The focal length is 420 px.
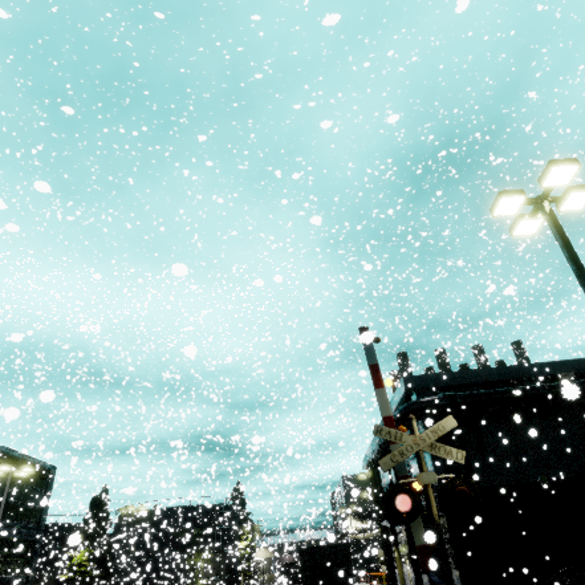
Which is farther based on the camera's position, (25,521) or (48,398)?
(25,521)

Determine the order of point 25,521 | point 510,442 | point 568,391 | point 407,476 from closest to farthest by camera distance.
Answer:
point 568,391 < point 407,476 < point 510,442 < point 25,521

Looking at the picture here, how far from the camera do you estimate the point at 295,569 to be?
197ft

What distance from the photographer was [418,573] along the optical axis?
25997 mm

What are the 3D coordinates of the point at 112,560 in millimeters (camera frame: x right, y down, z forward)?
(-25216, 38198, 61115)

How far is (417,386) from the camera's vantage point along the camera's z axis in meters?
21.9

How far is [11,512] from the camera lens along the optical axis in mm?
40287

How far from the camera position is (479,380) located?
21960 millimetres

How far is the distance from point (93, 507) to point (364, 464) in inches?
1817

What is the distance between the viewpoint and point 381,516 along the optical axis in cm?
3662

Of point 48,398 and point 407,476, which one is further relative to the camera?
point 407,476

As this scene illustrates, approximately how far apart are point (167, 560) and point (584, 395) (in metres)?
57.5

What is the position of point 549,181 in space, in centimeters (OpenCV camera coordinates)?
(615, -261, 975)

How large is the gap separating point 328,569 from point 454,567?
5705mm

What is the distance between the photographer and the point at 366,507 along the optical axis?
67.6 meters

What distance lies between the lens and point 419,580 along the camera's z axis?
25800mm

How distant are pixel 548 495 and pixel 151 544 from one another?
183 feet

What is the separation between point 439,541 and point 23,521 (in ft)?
155

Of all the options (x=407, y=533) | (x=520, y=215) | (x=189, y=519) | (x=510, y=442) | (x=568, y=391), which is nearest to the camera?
(x=568, y=391)

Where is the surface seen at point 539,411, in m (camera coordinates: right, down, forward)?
(13.36, 6.48, 21.84)

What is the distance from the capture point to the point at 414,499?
811 centimetres

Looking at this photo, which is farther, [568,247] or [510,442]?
[510,442]

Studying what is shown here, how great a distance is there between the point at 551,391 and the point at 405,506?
1685 cm
